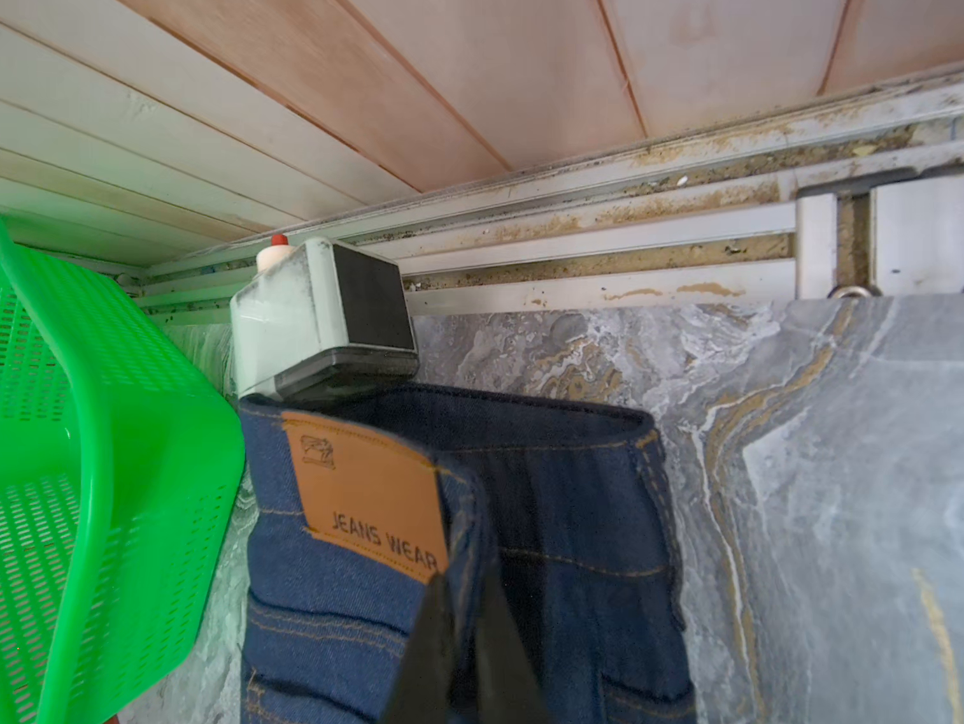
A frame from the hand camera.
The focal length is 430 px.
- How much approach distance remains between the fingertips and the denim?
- 4.9 centimetres
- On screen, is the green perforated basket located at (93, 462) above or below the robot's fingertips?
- above
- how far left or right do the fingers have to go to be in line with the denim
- right: 2.6 centimetres
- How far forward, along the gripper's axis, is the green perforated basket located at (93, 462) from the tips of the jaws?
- 8.9 centimetres
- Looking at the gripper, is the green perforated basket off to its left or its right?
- left
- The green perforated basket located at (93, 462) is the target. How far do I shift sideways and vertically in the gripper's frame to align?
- left: 16.9 centimetres; down: 4.1 centimetres
